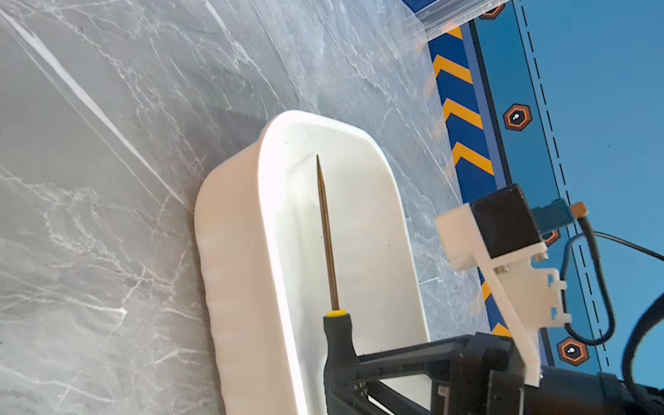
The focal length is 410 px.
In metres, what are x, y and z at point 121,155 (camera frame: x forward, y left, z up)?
(0.197, 0.107, 0.024)

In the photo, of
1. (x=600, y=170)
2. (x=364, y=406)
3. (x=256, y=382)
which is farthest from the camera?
(x=600, y=170)

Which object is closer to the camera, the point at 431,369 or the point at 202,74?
the point at 431,369

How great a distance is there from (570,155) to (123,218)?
2.472 ft

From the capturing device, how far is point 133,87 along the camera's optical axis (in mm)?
213

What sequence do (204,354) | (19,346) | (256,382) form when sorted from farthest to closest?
(204,354)
(256,382)
(19,346)

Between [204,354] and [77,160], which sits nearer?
[77,160]

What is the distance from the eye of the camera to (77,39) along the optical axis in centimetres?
19.1

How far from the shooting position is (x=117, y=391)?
0.166 metres

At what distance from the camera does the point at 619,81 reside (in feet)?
2.359

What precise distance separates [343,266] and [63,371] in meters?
0.220

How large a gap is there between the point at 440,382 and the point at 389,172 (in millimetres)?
145

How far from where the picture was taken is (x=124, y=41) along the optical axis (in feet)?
0.707

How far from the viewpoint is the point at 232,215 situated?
0.196 metres

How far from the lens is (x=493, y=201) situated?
0.222m

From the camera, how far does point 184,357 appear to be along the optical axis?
19.9 cm

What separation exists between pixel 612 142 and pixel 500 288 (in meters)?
0.637

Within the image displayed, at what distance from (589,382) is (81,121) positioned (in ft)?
0.888

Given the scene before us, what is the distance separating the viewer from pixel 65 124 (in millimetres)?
176

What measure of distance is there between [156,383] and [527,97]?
0.775m

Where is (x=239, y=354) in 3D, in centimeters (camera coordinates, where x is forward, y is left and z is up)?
(19.6, 4.7, -7.0)

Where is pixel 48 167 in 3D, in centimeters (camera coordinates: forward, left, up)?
(16.5, 12.3, 1.6)

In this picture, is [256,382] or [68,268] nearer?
[68,268]
